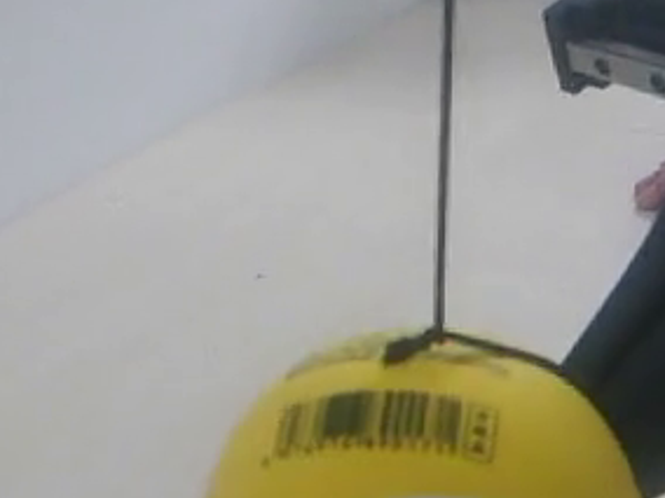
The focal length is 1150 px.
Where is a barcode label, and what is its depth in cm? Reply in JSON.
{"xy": [347, 422], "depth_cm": 12.9}
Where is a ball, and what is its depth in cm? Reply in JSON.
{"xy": [457, 457], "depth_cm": 12.6}
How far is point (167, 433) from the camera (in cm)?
45.1
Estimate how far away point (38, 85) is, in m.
0.642
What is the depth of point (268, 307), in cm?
54.6
